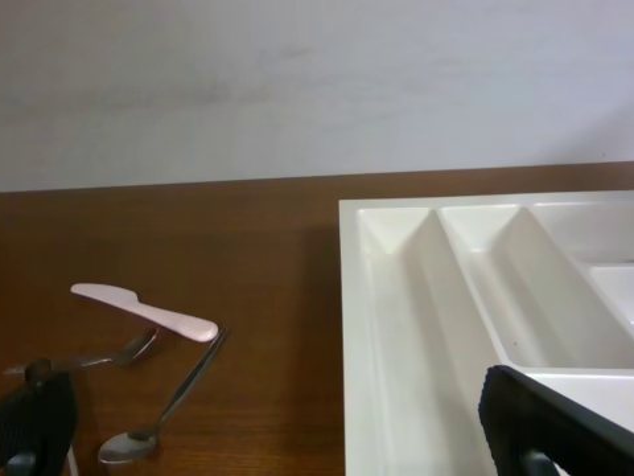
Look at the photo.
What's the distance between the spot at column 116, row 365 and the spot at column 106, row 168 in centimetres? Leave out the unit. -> 38.6
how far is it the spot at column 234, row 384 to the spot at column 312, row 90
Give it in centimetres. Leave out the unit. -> 39.3
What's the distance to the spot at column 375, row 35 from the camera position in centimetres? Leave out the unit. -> 52.6
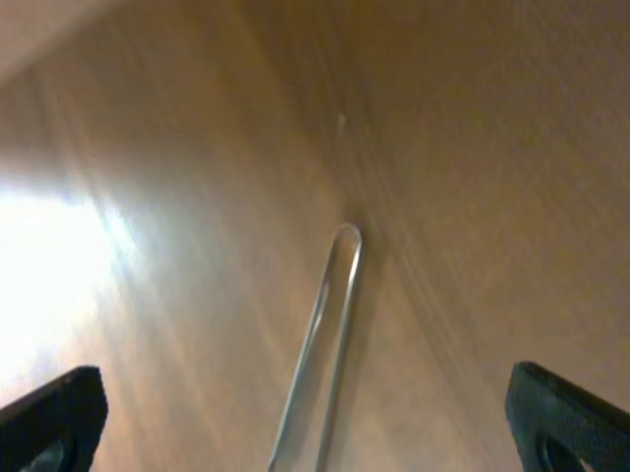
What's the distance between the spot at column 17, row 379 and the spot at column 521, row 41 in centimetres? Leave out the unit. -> 52.1
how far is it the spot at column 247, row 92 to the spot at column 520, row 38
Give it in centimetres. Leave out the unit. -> 22.1
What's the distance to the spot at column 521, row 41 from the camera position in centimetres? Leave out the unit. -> 32.2
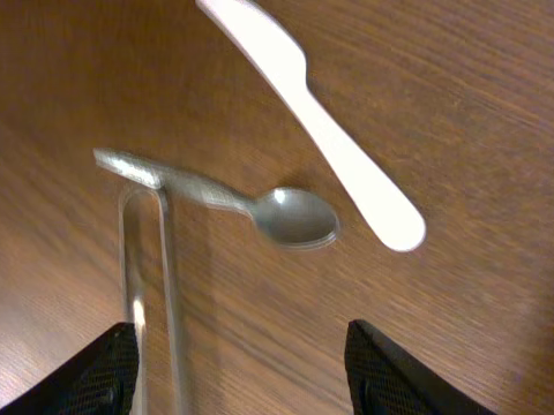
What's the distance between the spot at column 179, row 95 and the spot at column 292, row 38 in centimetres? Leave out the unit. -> 6.8
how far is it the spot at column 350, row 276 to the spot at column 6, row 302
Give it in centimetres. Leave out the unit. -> 18.3
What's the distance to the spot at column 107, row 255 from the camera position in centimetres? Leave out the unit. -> 19.1
